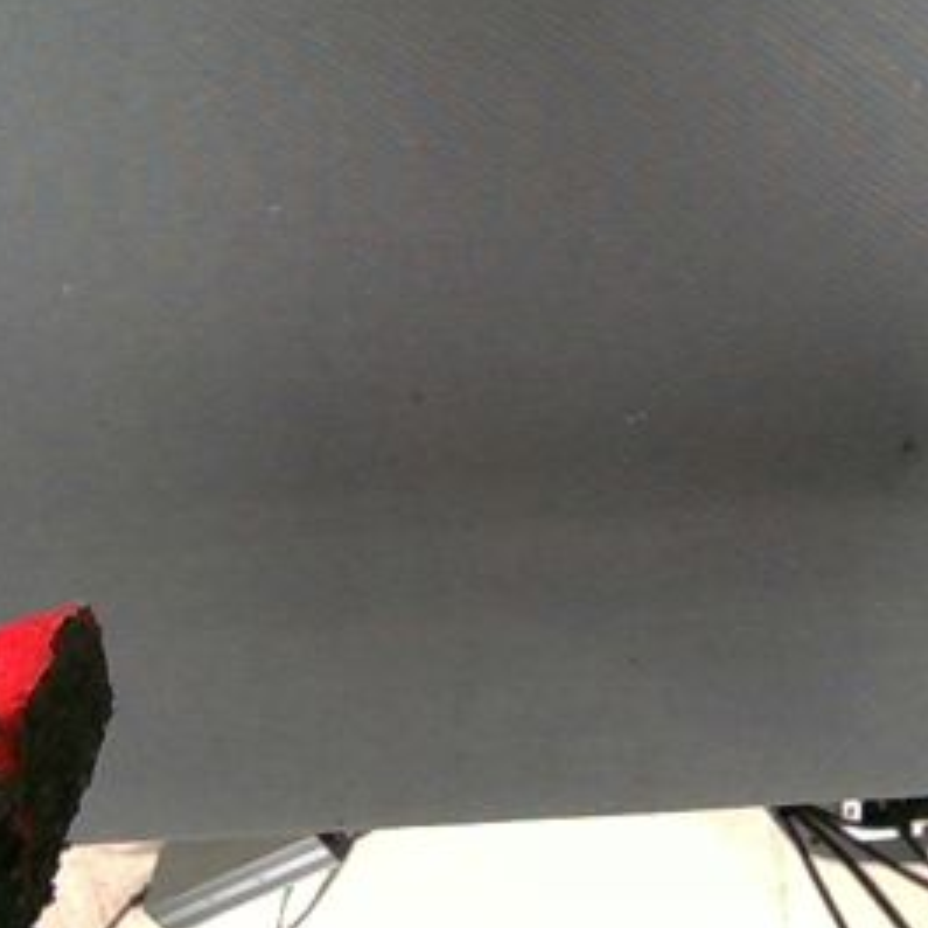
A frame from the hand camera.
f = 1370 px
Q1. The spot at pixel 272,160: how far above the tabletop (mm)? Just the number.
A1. 0

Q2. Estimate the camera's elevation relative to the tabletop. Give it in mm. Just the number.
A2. 155

